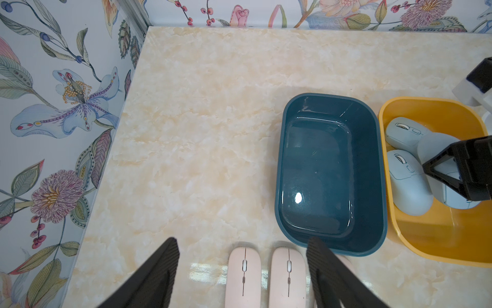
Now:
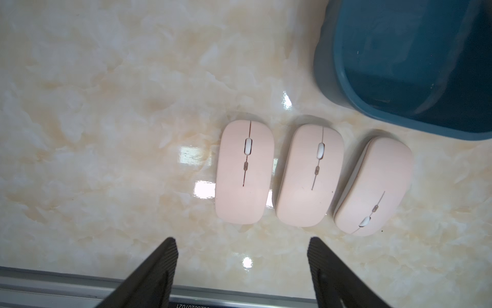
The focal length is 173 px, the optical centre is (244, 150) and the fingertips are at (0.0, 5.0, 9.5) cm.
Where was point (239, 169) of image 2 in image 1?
[240, 282]
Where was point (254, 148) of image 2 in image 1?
[248, 267]
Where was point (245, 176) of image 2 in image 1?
[244, 287]
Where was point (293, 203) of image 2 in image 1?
out of view
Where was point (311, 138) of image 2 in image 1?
[282, 258]
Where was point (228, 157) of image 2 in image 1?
[232, 274]
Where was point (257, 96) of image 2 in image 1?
[248, 231]
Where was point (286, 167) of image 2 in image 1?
[270, 279]
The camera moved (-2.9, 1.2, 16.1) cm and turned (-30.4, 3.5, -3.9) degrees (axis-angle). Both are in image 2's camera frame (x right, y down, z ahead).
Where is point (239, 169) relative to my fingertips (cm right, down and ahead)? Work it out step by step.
Same point in image 1: (240, 282)
Lens distortion: small, but non-square pixels can throw off triangulation
Estimated depth ~ 16.8 cm
Right of the camera ~ -0.4 cm
Down from the camera ~ 1.7 cm
From the fingertips = (right, down, depth) - fingertips = (-0.4, 1.7, 16.8) - (0.0, 5.0, 9.5) = (-0.4, -3.3, 7.3) cm
Between the fingers? no
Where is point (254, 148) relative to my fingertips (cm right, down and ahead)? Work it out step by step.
Same point in image 1: (248, 267)
Lens distortion: small
Without the rotation = (248, 267) rotated by (30.4, -3.5, 3.9) degrees = (234, 161)
Parallax in x = 234 - 254 = -20 px
Pixels from centre = 234 - 244 = -10 px
Depth = (focal length * move right - pixels from centre * move ahead) / parallax = (173 * (-2.9) - (-10) * 16.1) / (-20) = (-501.7 - (-161)) / (-20) = -340.7 / (-20) = 17.0 cm
Right of the camera = (x - centre x) * depth / focal length = (254 - 244) * 17.0 / 173 = 1.0 cm
Down from the camera = (y - centre y) * depth / focal length = (148 - 150) * 17.0 / 173 = -0.2 cm
From the fingertips = (right, down, depth) - fingertips = (1.0, -0.2, 17.0) - (0.0, 5.0, 9.5) = (1.0, -5.2, 7.5) cm
Between the fingers? no
